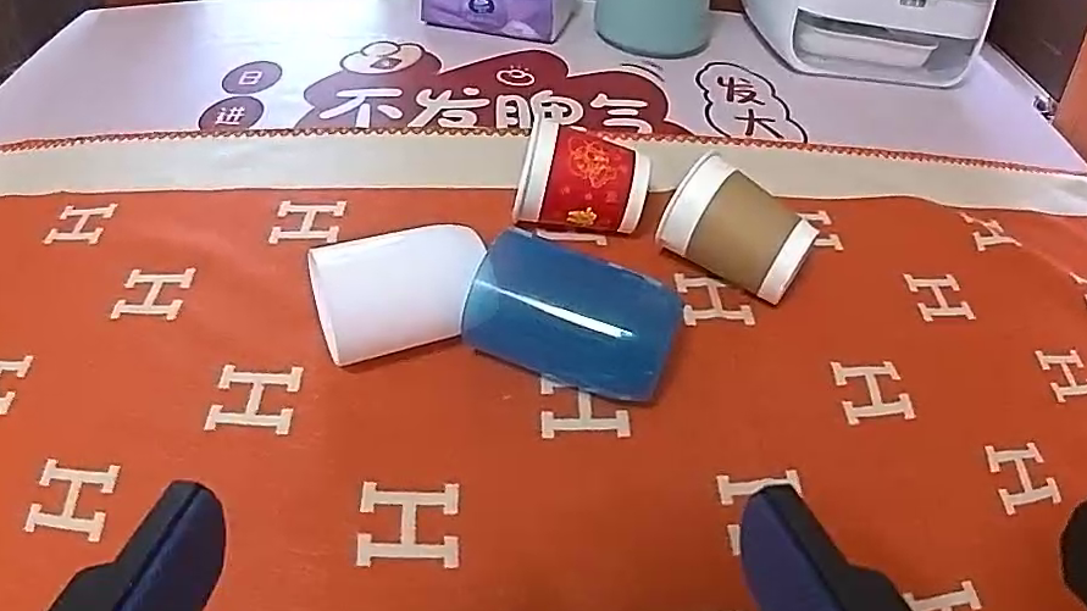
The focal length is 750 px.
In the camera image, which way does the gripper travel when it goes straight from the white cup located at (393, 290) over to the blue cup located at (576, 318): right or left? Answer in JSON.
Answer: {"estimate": "right"}
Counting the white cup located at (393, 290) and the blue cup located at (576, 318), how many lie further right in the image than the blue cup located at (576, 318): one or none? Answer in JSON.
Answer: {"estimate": "none"}
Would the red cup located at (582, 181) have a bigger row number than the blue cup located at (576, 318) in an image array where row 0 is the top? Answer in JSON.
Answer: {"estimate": "no"}
